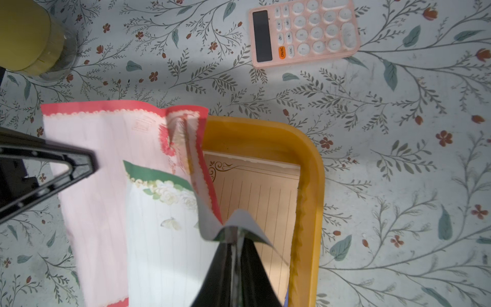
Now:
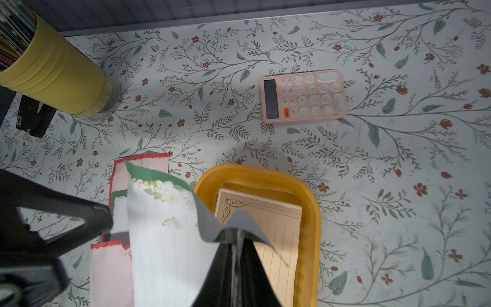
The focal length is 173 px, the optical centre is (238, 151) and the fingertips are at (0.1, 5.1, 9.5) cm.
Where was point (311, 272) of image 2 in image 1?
[312, 239]
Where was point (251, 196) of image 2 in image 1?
[240, 157]
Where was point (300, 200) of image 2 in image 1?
[298, 158]
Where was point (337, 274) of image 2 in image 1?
[340, 238]
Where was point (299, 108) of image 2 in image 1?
[298, 46]
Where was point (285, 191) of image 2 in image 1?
[280, 149]
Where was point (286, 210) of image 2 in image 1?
[282, 171]
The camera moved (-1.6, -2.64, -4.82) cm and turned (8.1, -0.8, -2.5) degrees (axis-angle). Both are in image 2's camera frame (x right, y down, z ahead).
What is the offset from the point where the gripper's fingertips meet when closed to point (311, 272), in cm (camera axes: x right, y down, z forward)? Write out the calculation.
Same point in image 1: (312, 239)
Lens distortion: small
Without the rotation = (312, 239) rotated by (-8.1, 0.8, 2.5) degrees = (317, 277)
Shift in x = 317 - 311 = 6 px, too small to triangulate
Estimated depth ≈ 19.4 cm
Right of the camera ≈ 8.3 cm
Down from the camera ≈ 12.8 cm
From the fingertips = (right, down, depth) - fingertips = (8.3, 12.8, 19.4) - (0.1, 5.1, 9.5) = (8.2, 7.7, 9.9) cm
Between the fingers? no
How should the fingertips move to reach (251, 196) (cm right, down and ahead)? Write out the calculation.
Same point in image 1: (240, 157)
Lens distortion: small, but non-square pixels can throw off triangulation
Estimated depth ≈ 27.6 cm
Right of the camera ≈ 2.1 cm
Down from the camera ≈ 6.8 cm
From the fingertips = (right, down, depth) - fingertips = (2.1, 6.8, 27.6) - (0.1, 5.1, 9.5) = (2.0, 1.7, 18.1) cm
Between the fingers? no
